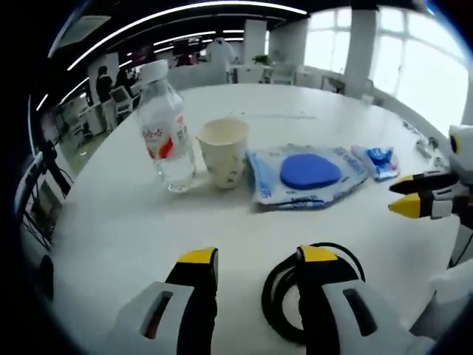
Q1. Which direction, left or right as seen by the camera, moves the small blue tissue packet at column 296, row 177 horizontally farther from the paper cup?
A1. right

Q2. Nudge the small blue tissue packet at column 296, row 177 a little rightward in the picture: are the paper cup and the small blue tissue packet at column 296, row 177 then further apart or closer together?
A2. further apart

